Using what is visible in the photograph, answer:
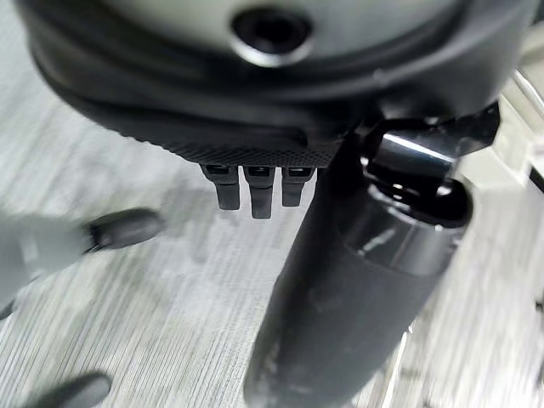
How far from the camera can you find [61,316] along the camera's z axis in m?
0.498

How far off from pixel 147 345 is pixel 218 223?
0.299 m

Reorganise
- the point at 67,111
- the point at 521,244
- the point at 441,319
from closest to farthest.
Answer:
1. the point at 67,111
2. the point at 441,319
3. the point at 521,244

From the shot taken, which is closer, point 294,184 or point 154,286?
point 294,184

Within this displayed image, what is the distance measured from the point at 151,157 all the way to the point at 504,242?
50.68 inches

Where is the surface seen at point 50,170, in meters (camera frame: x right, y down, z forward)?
(-0.451, -0.085, 0.494)

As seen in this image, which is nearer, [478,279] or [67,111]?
[67,111]

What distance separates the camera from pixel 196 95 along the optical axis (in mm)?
50

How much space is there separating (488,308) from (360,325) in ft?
4.089

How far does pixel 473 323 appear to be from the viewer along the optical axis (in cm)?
95.1

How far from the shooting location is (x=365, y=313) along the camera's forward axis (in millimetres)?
62

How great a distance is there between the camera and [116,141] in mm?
533

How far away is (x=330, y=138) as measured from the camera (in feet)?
0.198

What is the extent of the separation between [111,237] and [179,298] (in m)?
0.196

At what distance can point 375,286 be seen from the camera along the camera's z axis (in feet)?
0.194

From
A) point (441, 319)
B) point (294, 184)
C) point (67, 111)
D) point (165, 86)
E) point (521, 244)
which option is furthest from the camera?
point (521, 244)

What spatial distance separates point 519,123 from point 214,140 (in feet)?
3.820

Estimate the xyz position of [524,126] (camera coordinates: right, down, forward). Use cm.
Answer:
(79.7, -29.2, 84.6)

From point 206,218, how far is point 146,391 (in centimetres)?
38.4

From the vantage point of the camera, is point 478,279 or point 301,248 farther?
point 478,279

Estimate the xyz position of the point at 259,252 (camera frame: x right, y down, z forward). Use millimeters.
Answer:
(-62, 94, 640)

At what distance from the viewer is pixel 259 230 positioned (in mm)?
644

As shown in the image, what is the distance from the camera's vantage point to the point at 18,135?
47.7 cm
